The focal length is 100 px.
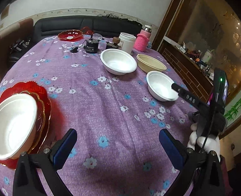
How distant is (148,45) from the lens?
1.129m

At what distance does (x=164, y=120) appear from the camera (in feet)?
0.871

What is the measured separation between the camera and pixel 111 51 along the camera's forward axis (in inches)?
13.52

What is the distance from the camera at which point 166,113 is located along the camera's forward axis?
0.285 meters

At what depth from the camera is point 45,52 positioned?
32.0 centimetres

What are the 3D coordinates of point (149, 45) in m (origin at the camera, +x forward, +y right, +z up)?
(1.144, 0.396, 0.709)

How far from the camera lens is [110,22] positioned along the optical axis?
3.694ft

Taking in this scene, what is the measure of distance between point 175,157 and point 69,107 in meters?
0.223

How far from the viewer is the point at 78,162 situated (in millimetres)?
137

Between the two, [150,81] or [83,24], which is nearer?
[150,81]

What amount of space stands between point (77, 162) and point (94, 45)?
42.2 cm

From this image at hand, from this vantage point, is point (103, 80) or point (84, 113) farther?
point (103, 80)

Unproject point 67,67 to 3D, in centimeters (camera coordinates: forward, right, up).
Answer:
(29.1, -18.4, 10.6)

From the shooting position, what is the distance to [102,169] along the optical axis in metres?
0.142

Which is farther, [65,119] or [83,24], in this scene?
[83,24]

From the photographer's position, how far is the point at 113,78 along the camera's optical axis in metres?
0.319

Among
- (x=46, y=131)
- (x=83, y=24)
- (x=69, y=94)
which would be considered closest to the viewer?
(x=46, y=131)

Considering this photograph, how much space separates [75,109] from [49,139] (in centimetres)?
9.3

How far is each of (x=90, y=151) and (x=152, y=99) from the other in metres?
0.240

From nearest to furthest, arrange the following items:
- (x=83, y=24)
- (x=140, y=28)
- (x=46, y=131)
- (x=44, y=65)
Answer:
(x=46, y=131) < (x=44, y=65) < (x=83, y=24) < (x=140, y=28)

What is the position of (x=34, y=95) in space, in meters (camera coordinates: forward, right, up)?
(0.159, -0.199, 0.008)

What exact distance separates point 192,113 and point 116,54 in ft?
1.331

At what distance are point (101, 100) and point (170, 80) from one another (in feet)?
0.884
